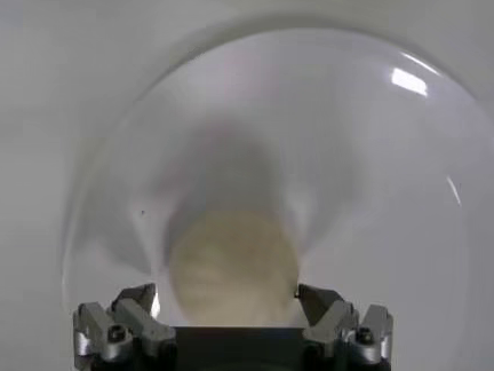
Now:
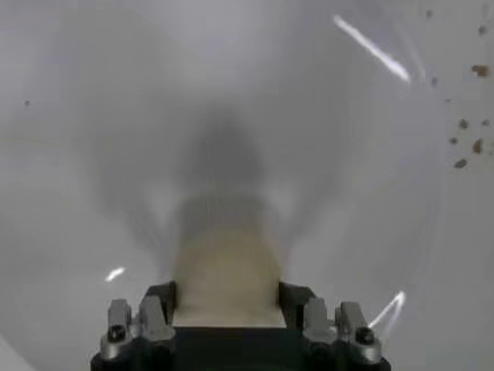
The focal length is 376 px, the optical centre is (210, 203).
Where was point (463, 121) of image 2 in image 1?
out of view
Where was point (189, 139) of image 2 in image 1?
[293, 243]
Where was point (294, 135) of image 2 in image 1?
[391, 237]
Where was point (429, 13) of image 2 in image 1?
out of view
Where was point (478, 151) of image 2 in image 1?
out of view
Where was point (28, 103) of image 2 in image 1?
[142, 212]
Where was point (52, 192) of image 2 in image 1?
[162, 298]
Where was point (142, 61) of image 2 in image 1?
[250, 168]
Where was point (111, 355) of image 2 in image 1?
on the gripper
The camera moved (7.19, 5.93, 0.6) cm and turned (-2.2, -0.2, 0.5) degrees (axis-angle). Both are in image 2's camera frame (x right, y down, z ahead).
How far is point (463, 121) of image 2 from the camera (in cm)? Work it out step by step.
Match in image 1: out of view, so can't triangulate
Depth ≈ 27.7 cm
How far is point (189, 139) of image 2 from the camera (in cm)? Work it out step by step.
Match in image 1: (293, 243)
Lens distortion: small
Corrected for the turn = (293, 243) rotated by (2.2, 0.2, -0.5) degrees = (294, 228)
Shift in x = 294 - 189 = 105 px
Pixels from centre = 294 - 210 = 84 px
Depth = (focal length × move right - pixels from centre × move ahead) / shift = (376 × 7.19 - 84 × 0.6) / 105 = (2703.44 - 50.4) / 105 = 2653.04 / 105 = 25.3 cm
